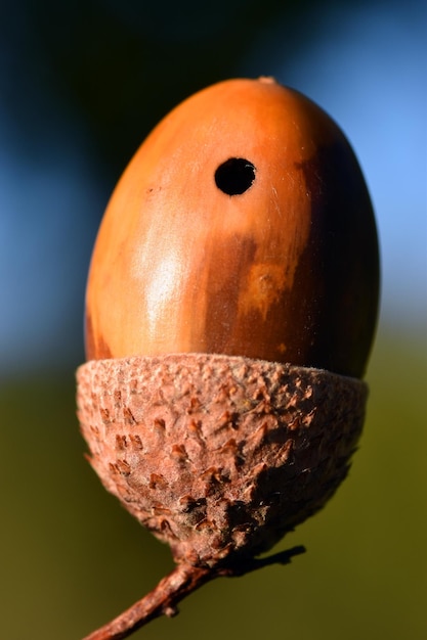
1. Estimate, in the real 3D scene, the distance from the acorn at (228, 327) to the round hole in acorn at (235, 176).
My estimate is 1.0 centimetres.
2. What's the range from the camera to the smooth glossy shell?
Maybe 7.3 centimetres.
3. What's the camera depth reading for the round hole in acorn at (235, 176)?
Its depth is about 7.8 centimetres.
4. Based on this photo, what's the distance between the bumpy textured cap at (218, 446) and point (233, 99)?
It comes to 2.0 centimetres.
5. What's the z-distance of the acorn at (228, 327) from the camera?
About 7.3 centimetres.
